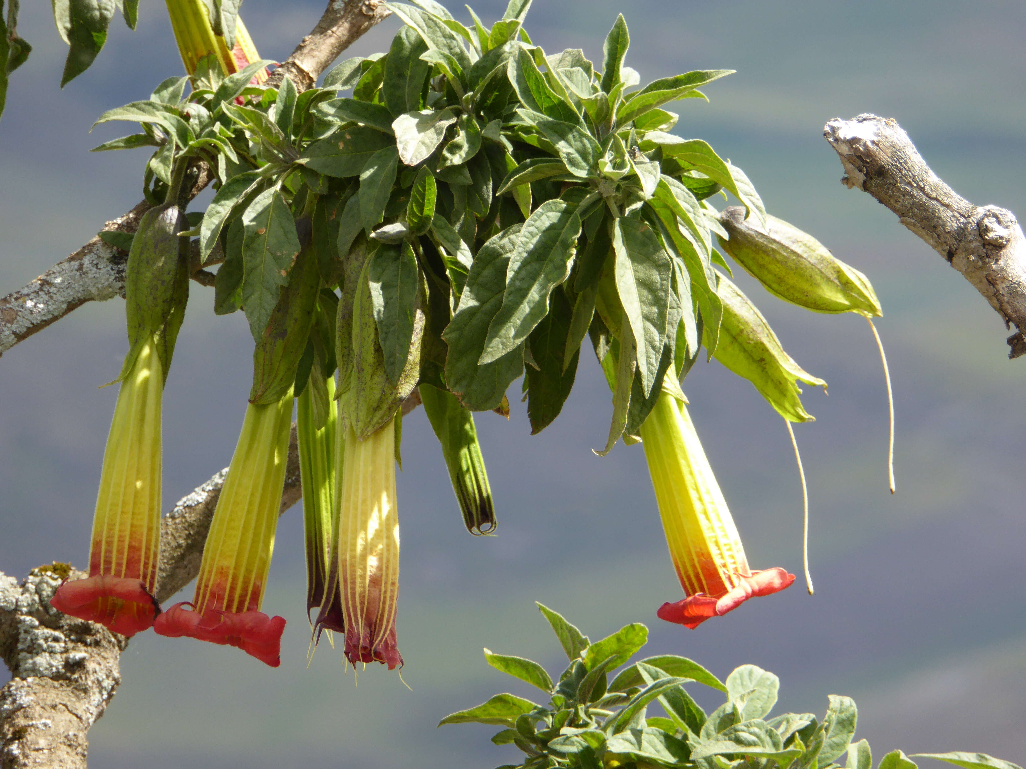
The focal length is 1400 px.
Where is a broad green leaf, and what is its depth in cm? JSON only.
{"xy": [477, 325], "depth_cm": 53.0}
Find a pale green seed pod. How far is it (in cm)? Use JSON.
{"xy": [797, 266], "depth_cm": 60.7}
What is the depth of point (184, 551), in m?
0.797
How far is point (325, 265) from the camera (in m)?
0.594
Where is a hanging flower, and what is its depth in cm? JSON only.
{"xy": [241, 545], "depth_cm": 57.5}
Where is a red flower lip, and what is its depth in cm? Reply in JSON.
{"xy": [226, 630], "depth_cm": 55.9}
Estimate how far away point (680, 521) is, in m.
0.566
